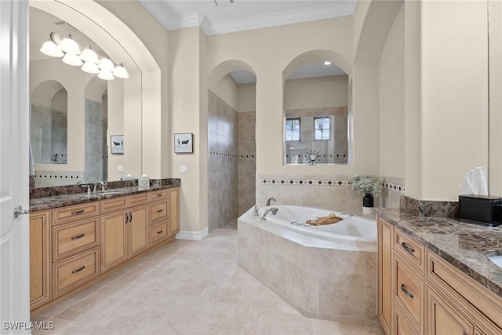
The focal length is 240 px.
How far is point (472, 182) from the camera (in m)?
1.35
